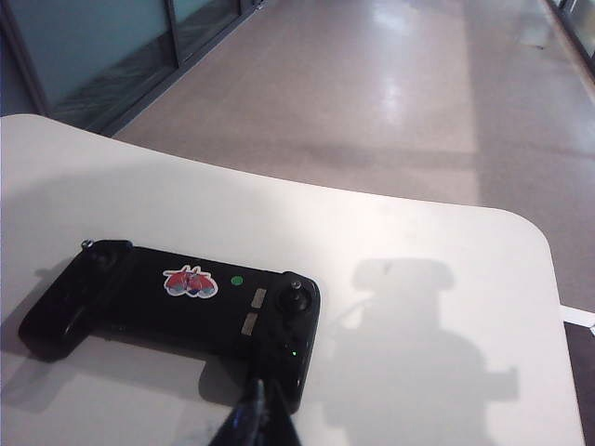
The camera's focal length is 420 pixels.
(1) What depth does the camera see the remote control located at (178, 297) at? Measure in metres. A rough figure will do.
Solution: 0.4
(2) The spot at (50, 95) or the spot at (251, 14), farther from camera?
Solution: spot at (251, 14)
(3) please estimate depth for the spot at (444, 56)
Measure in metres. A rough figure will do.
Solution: 2.7
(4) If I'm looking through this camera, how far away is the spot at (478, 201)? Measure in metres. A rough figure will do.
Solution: 1.6
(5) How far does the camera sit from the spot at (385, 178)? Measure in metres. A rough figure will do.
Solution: 1.7
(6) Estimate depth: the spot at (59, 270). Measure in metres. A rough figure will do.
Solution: 0.4
